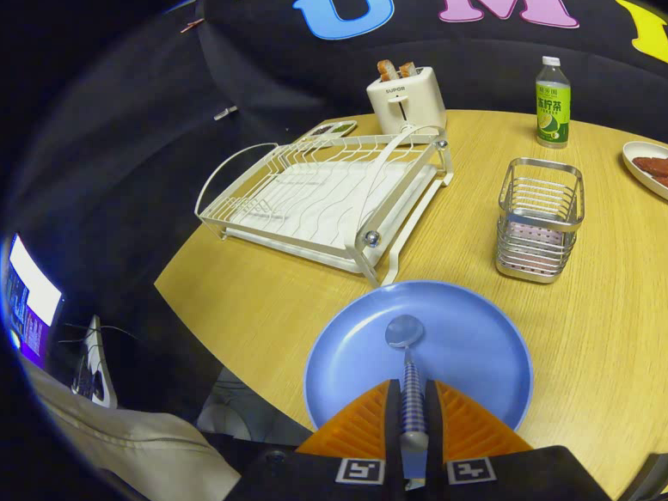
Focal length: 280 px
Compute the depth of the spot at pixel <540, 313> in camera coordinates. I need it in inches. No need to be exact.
Approx. 8 inches.
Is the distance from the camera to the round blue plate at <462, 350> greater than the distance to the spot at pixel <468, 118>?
No.
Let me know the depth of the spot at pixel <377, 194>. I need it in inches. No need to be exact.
Approx. 16 inches.
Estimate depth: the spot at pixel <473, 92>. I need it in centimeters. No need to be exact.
Approx. 57 centimeters.
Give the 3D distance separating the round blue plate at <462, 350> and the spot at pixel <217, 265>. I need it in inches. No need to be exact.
Approx. 18 inches.
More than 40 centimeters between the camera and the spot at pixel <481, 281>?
No.
